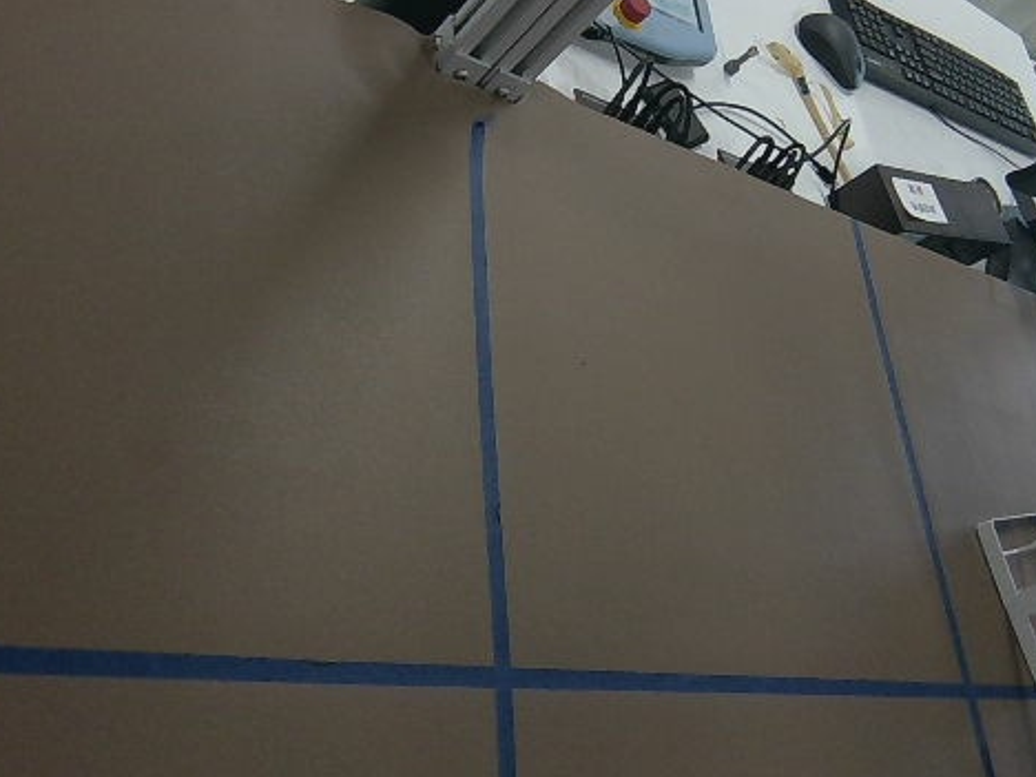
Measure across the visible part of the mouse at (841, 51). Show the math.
Physical size ~ 10.0 cm
Edge pixels: (805, 16), (863, 73)
Size in pixels = sqrt((863 - 805)**2 + (73 - 16)**2) = 81 px
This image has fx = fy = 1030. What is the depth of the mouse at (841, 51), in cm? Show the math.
Depth = focal length * physical size / size in pixels = 1030 * 10.0 / 81 = 127.2 cm
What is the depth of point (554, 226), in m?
0.675
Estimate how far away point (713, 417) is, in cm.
68.7
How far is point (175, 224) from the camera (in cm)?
50.7
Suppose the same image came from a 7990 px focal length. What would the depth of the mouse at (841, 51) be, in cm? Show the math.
Depth = focal length * physical size / size in pixels = 7990 * 10.0 / 81 = 986.4 cm
